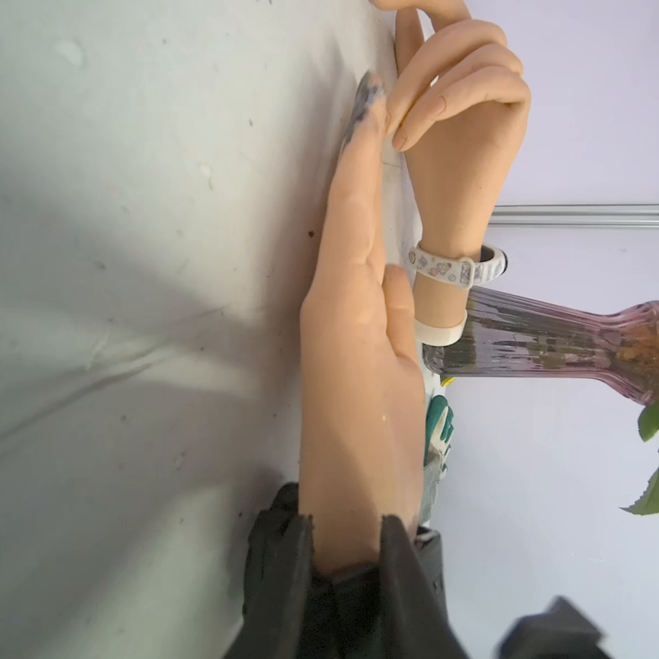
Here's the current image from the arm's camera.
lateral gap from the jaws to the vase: 18.8 cm right
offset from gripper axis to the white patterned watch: 7.6 cm right, 0.6 cm up
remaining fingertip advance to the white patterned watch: 17.4 cm
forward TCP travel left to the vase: 28.6 cm
